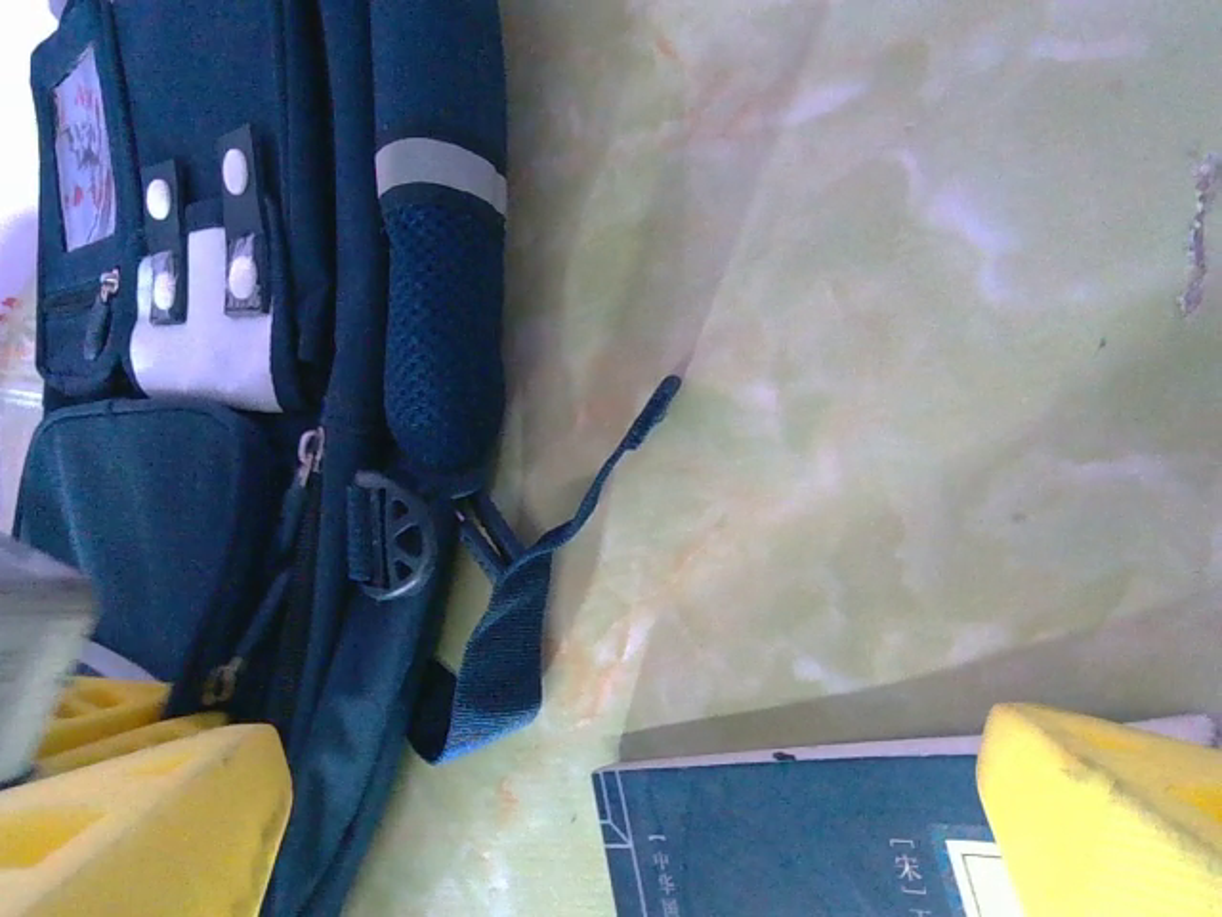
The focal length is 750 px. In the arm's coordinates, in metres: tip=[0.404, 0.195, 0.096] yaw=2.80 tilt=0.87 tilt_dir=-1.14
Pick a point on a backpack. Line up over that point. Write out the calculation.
Backpack: pixel (260, 457)
Where the gripper would land: (875, 673)
Gap right in the picture ≈ -0.167 m
Gap up in the picture ≈ 0.058 m
Picture right, in the arm's axes = (cos(yaw), sin(yaw)) = (cos(2.80), sin(2.80)) = (-0.942, 0.335)
Picture up, in the arm's axes = (-sin(yaw), cos(yaw)) = (-0.335, -0.942)
Move = gap right × picture right + gap up × picture up = -0.167 × (-0.942, 0.335) + 0.058 × (-0.335, -0.942) = (0.138, -0.111) m
Goal = tip + move = (0.404, 0.195) + (0.138, -0.111) = (0.542, 0.084) m
Distance to move = √(0.138² + (-0.111)²) = 0.177 m
Lined up before the move (within 0.02 m)? 0.177 ≥ 0.02, so no
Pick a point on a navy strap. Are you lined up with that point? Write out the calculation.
Navy strap: pixel (468, 707)
Where the gripper would land: (875, 673)
Gap right in the picture ≈ -0.096 m
Gap up in the picture ≈ -0.012 m
Picture right, in the arm's axes = (cos(yaw), sin(yaw)) = (cos(2.80), sin(2.80)) = (-0.942, 0.335)
Picture up, in the arm's axes = (-sin(yaw), cos(yaw)) = (-0.335, -0.942)
Move = gap right × picture right + gap up × picture up = -0.096 × (-0.942, 0.335) + (-0.012) × (-0.335, -0.942) = (0.094, -0.021) m
Goal = tip + move = (0.404, 0.195) + (0.094, -0.021) = (0.498, 0.174) m
Distance to move = √(0.094² + (-0.021)²) = 0.096 m
Lined up (within 0.02 m)? 0.096 ≥ 0.02, so no
